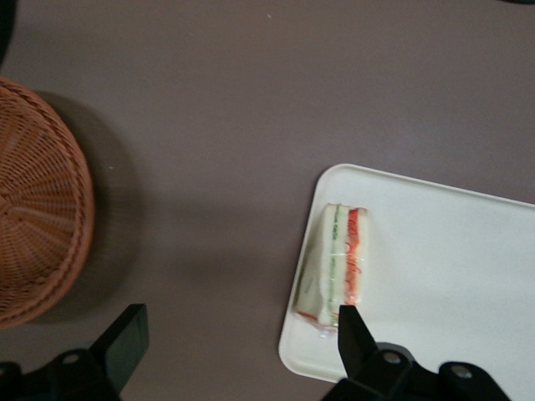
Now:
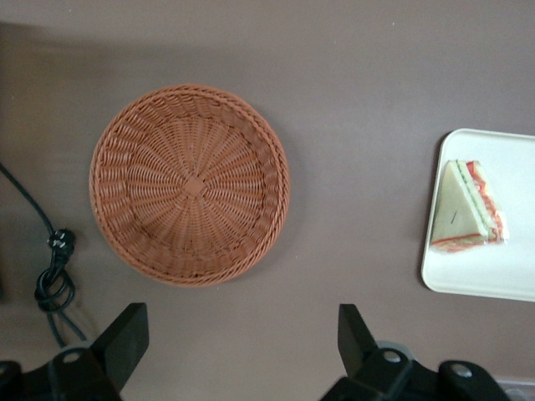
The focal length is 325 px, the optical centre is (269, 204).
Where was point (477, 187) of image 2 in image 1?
[347, 247]
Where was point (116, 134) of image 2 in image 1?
out of view
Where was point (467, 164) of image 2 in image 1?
[351, 211]
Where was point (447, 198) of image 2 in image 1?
[312, 254]
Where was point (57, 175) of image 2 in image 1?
out of view
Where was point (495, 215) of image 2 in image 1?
[350, 294]
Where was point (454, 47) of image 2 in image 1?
[348, 54]
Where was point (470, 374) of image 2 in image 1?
on the gripper
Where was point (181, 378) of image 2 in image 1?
out of view
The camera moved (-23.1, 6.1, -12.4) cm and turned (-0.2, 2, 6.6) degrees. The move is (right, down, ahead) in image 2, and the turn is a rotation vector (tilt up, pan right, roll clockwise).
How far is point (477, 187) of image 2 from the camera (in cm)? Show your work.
Match in image 1: (347, 247)
Lens distortion: small
With the camera's turn undone = (347, 247) rotated by (0.2, -2, -6.6) degrees = (339, 237)
Disparity in x = 339 - 477 = -138 px
Pixels from centre = 339 - 269 = 70 px
Depth = (focal length · move right - pixels from centre · move ahead) / disparity = (325 · (-23.1) - 70 · (-12.4)) / (-138) = (-7507.5 - (-868)) / (-138) = -6639.5 / (-138) = 48.1 cm
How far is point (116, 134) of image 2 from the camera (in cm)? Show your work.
Match in image 1: out of view, so can't triangulate
Estimated depth ≈ 46.9 cm
